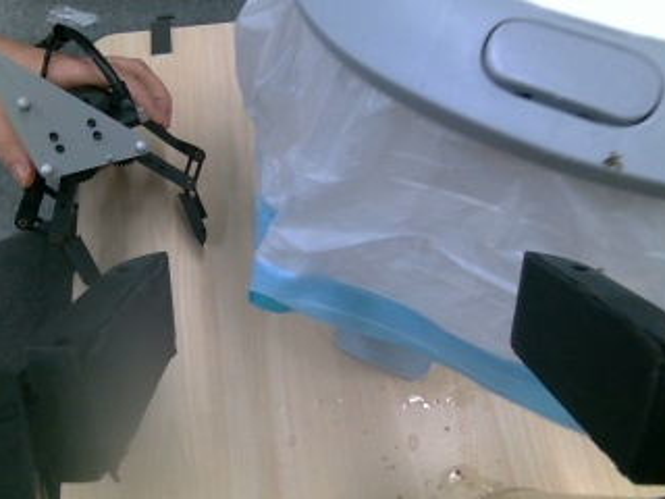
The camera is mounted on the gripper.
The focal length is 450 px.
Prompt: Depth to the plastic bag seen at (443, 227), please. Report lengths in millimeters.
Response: 142 millimeters.

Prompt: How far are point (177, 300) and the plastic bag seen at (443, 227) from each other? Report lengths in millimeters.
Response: 253 millimeters.

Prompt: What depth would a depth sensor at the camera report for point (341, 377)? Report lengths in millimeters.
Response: 322 millimeters.

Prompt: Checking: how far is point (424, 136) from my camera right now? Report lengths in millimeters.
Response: 125 millimeters.

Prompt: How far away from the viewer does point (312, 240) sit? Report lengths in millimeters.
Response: 162 millimeters.

